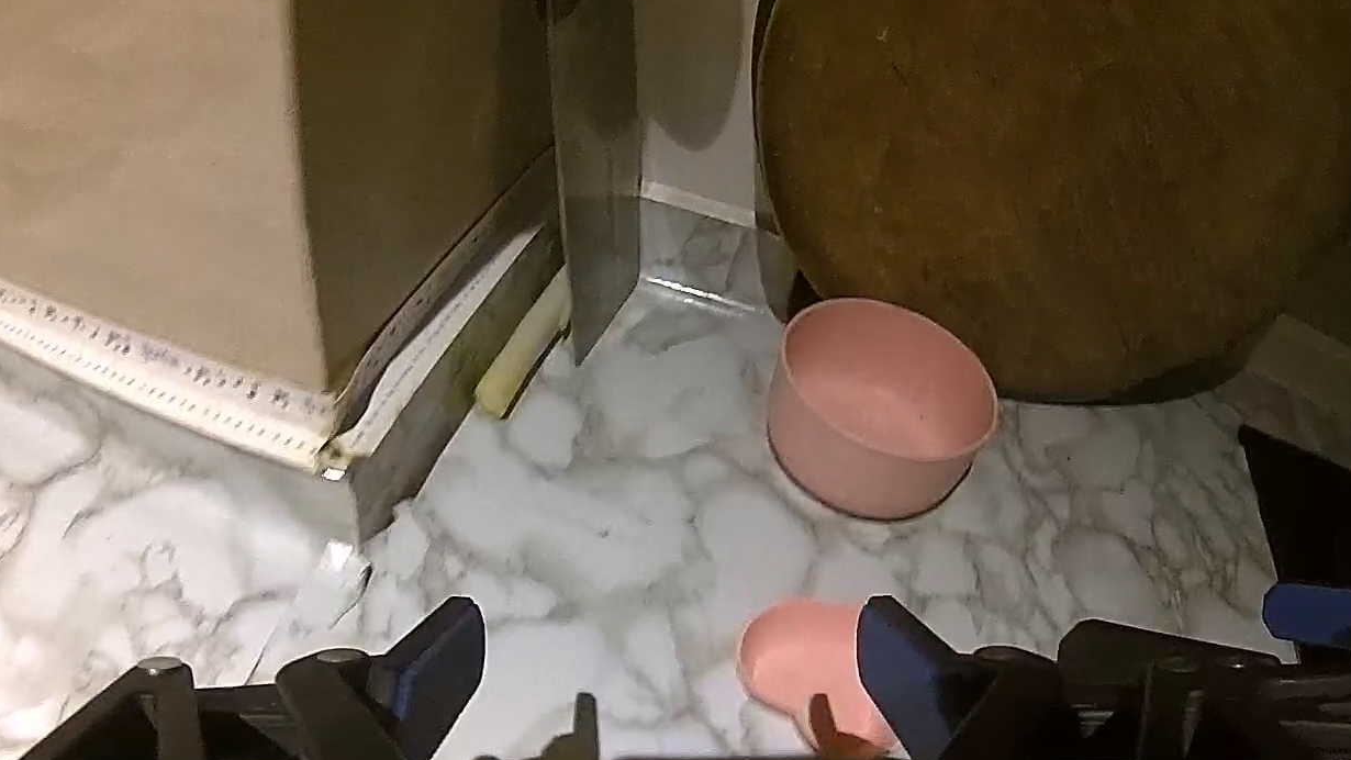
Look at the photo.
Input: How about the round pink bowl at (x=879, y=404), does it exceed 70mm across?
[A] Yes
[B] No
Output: [A]
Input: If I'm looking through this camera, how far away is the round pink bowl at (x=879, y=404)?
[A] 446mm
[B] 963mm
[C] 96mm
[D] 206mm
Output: [A]
